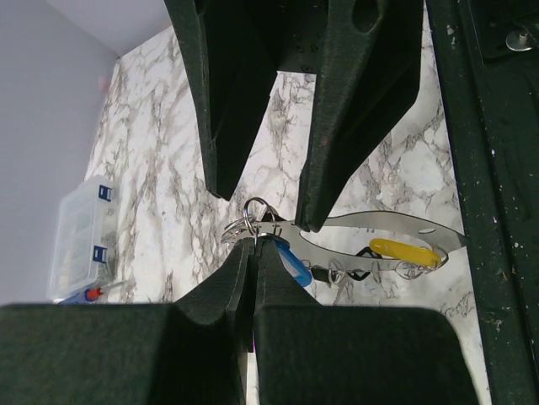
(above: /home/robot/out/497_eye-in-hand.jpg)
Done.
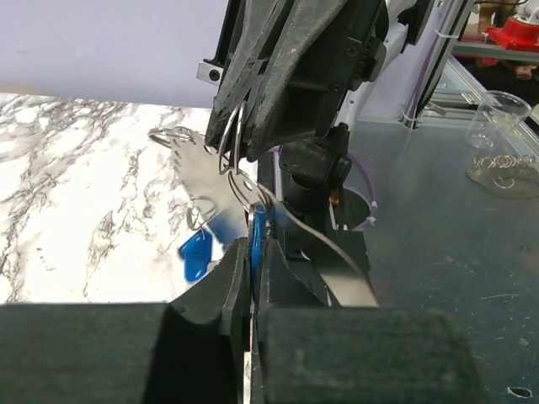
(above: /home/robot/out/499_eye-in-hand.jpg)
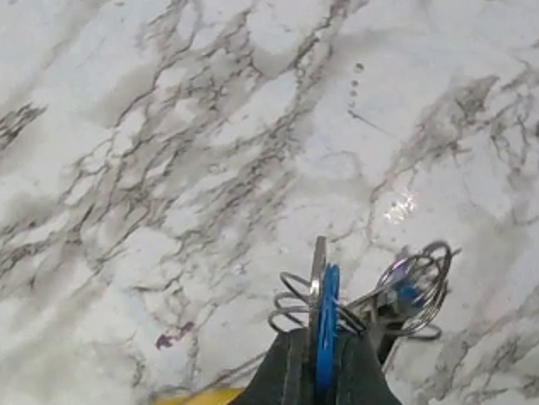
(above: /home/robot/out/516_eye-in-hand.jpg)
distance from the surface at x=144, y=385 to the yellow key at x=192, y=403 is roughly 3.0 centimeters
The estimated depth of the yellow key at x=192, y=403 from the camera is 39.2 centimeters.
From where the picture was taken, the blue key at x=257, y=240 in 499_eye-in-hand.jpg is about 12.5 centimeters away.
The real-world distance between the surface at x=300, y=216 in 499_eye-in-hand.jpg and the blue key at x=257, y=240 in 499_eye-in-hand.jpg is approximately 35.9 centimeters.
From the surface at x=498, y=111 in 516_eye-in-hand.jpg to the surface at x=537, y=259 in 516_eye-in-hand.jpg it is 10.9 centimeters.
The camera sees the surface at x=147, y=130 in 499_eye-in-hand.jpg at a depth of 61.0 centimeters.
